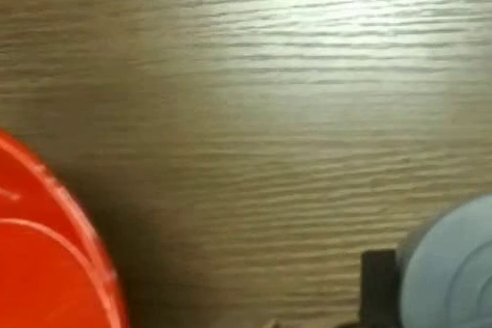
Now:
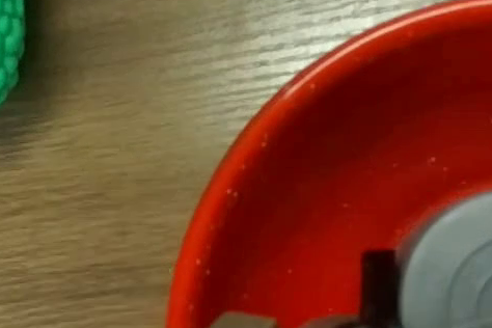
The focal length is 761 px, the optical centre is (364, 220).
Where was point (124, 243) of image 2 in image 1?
out of view
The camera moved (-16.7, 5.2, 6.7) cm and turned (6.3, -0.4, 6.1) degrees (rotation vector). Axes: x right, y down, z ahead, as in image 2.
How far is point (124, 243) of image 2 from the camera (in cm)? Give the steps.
Same point in image 1: out of view, so can't triangulate
Depth by eye ≈ 24.3 cm
